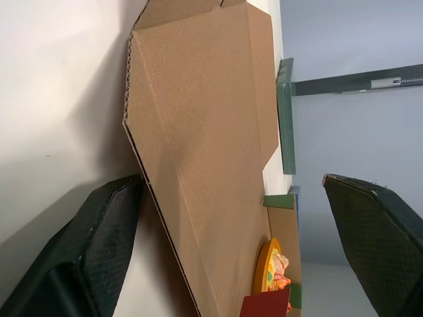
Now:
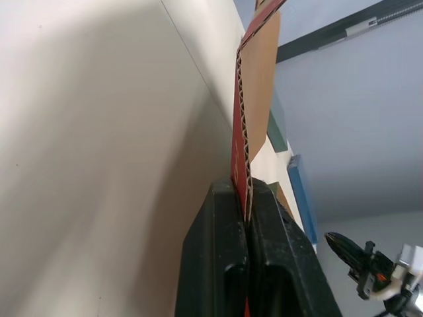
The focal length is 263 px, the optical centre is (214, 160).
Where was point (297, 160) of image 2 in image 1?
[296, 190]
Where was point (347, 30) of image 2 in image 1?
[372, 82]
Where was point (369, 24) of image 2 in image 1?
[393, 82]
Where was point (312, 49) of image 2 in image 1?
[335, 91]
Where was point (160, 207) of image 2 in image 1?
hidden
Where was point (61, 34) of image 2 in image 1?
out of view
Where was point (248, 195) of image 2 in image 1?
on the gripper
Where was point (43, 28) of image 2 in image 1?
out of view
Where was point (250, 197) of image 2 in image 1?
on the gripper
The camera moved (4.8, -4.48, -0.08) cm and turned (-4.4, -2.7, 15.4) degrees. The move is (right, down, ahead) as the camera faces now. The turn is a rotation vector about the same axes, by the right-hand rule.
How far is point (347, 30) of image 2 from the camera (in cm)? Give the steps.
Same point in image 1: (372, 82)
Lens distortion: small
Without the rotation = (372, 82) rotated by (4.4, 2.7, -15.4) degrees = (364, 13)
Disparity in x = 364 - 347 = 17 px
Pixels from centre = 364 - 214 = 150 px
Depth = (focal length * move right - pixels from centre * move ahead) / disparity = (263 * 4.8 - 150 * (-0.08)) / 17 = (1262.4 - (-12)) / 17 = 1274.4 / 17 = 75.0 cm
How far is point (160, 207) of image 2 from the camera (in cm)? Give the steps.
Same point in image 1: hidden, so can't triangulate
Depth by eye ~ 19.8 cm
